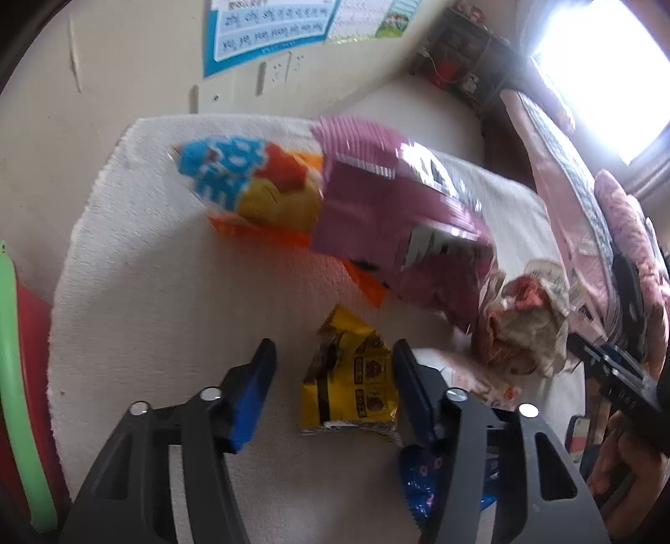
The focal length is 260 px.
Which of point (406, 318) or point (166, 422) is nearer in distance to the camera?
point (166, 422)

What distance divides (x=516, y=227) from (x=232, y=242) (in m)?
0.290

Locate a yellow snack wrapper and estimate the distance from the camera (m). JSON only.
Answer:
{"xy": [350, 373], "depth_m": 0.108}

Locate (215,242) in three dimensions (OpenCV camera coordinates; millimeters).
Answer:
(-68, -23, 135)

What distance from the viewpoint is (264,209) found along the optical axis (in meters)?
0.102

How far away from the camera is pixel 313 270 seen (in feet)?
0.482

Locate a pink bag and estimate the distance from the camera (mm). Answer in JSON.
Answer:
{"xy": [398, 218], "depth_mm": 83}

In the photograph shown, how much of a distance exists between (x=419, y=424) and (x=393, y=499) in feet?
0.301

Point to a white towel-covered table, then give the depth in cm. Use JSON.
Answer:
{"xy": [138, 293], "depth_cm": 11.1}

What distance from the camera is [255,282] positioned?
0.441ft

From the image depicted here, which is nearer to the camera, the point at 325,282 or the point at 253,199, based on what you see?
the point at 253,199

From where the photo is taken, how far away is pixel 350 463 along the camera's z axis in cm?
11.4

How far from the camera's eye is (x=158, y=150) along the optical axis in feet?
0.466

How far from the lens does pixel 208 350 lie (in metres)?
0.115

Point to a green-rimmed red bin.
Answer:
[17, 377]

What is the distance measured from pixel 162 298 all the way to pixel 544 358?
213mm

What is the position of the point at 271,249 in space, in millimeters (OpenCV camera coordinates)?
(-36, -19, 144)

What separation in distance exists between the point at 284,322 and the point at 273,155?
0.082m

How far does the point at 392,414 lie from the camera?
0.341ft

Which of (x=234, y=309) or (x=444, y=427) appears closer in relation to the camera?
(x=444, y=427)

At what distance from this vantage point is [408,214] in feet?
0.274
